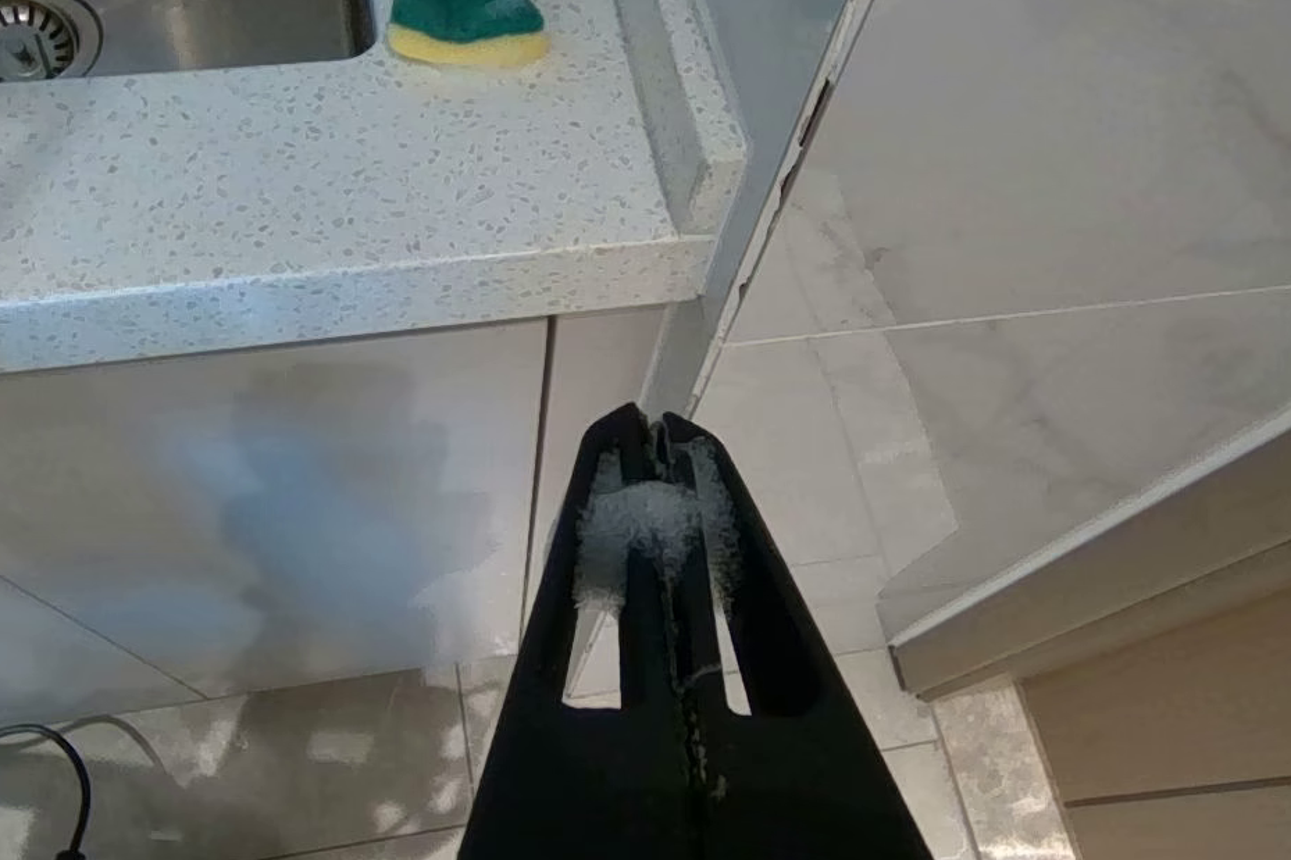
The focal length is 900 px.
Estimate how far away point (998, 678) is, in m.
0.887
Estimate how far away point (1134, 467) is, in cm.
55.1
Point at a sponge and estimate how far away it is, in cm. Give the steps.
Pixel: (467, 21)
Opposite edges: (391, 21), (544, 21)
Size in pixels = 544 - 391 = 153 px
Physical size: about 5.4 cm
Distance from the camera = focal length * physical size / size in pixels = 900 * 5.4 / 153 = 31.8 cm
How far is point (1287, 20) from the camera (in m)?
0.228
